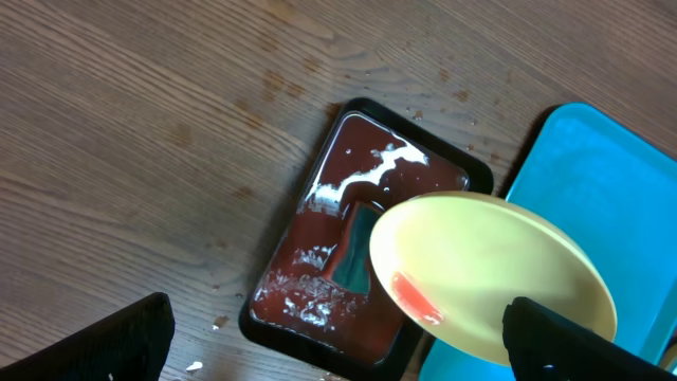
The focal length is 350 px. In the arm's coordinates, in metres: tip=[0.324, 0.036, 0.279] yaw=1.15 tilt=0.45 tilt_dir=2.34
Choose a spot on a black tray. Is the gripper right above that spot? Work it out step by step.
Black tray: at (267, 334)
Where the gripper would land: (291, 212)
Error right in the picture ~ -0.025 m
Error up in the picture ~ -0.132 m
Picture right, in the arm's axes = (cos(yaw), sin(yaw)) = (cos(1.15), sin(1.15)) = (0.408, 0.913)
Picture up, in the arm's axes = (-sin(yaw), cos(yaw)) = (-0.913, 0.408)
Move = error right * picture right + error up * picture up = -0.025 * (0.408, 0.913) + (-0.132) * (-0.913, 0.408) = (0.110, -0.077) m
New position = tip + move = (0.324, 0.036) + (0.110, -0.077) = (0.434, -0.041) m
Length of the move = sqrt(0.110**2 + (-0.077)**2) = 0.134 m
Lined up (within 0.02 m)? 0.134 >= 0.02, so no
